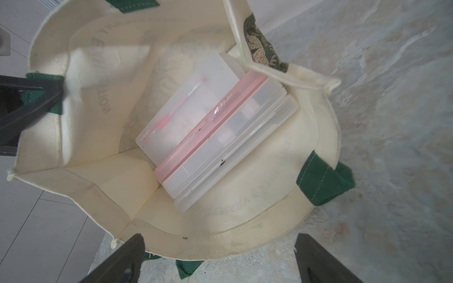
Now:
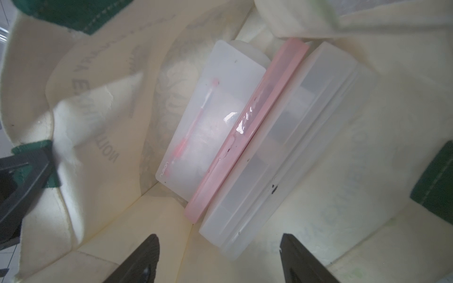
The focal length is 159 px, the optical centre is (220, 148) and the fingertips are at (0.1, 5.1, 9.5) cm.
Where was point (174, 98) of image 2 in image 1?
[168, 80]
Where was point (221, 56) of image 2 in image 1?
[212, 61]
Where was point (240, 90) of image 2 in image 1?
[218, 90]
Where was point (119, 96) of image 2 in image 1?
[125, 62]
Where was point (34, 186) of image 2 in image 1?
[42, 106]
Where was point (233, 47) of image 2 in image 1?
[222, 59]
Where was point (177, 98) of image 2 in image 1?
[170, 82]
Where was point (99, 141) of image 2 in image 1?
[100, 92]
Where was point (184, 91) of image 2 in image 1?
[178, 78]
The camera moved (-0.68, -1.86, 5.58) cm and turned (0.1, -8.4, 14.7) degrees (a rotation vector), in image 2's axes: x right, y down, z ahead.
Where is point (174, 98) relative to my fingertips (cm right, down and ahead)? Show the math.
Same point in image 1: (168, 80)
Lens distortion: small
Without the rotation = (168, 80) rotated by (-0.1, 8.4, -14.7) degrees = (178, 95)
Shift in x = 178 − 174 = 4 px, too small to triangulate
Depth ≈ 23.0 cm
Right of the camera ≈ -6.6 cm
Down from the camera ≈ -6.8 cm
From the fingertips = (right, down, depth) − fingertips = (-6.6, -6.8, 23.0) − (0.1, 5.1, 9.5) = (-6.7, -11.9, 13.5) cm
Between the fingers? no
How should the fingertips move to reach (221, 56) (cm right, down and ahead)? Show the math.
Same point in image 1: (212, 61)
Lens distortion: small
Without the rotation = (212, 61) rotated by (-0.1, 8.4, -14.7) degrees = (213, 64)
Shift in x = 213 − 221 = -8 px, too small to triangulate
Depth ≈ 18.1 cm
Right of the camera ≈ 0.1 cm
Down from the camera ≈ -9.8 cm
From the fingertips = (right, down, depth) − fingertips = (0.1, -9.8, 18.1) − (0.1, 5.1, 9.5) = (0.0, -14.9, 8.6) cm
Between the fingers? no
